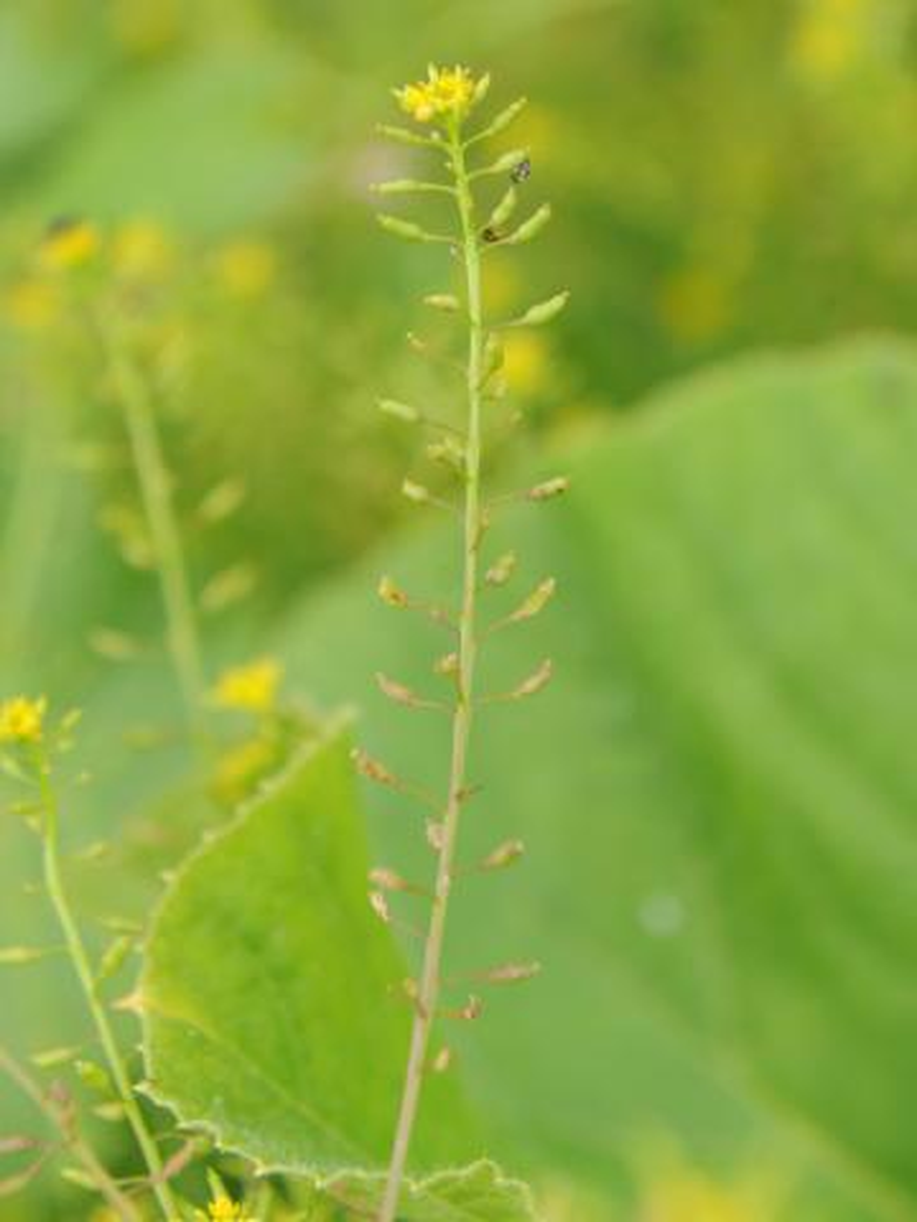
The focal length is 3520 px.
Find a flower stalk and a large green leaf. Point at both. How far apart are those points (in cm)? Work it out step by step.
Flower stalk: at (159, 525), depth ≈ 55.5 cm
Large green leaf: at (299, 1004), depth ≈ 44.5 cm
Gap across the image ≈ 6.9 cm
Depth gap = 55.5 - 44.5 = 11.0 cm
Total distance = √(gap across the image² + depth gap²) = √(6.9² + 11.0²) = 13.0 cm
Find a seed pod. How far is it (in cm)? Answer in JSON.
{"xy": [406, 187], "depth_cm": 38.4}
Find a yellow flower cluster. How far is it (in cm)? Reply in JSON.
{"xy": [439, 95], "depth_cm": 37.9}
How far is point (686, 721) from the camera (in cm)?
66.7
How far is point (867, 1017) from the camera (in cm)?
62.7
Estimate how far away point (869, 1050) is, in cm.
62.6
